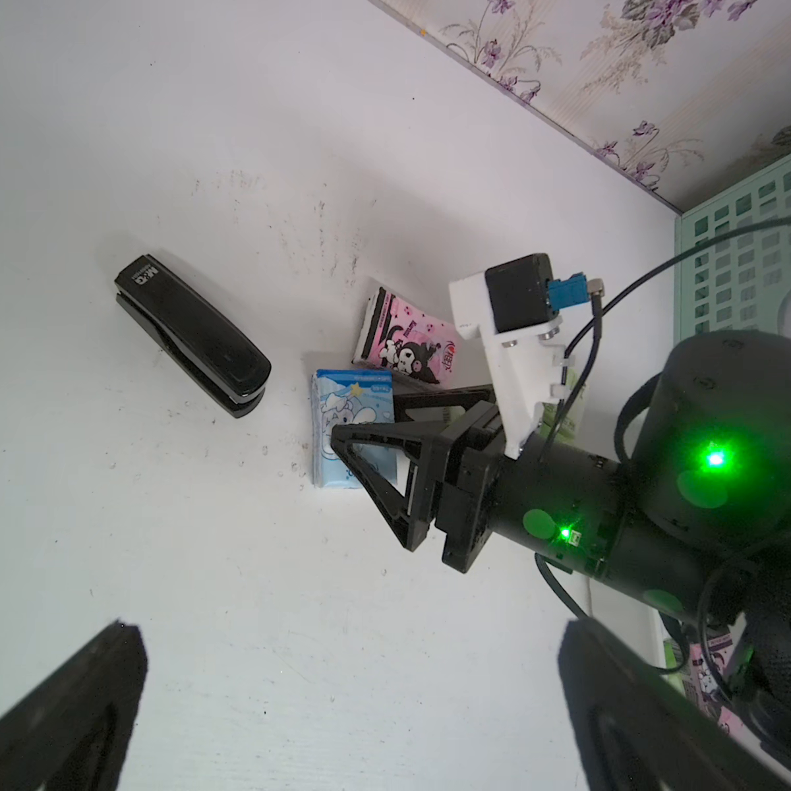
> Is the black stapler on the left or right of the gripper as seen in the photo?
left
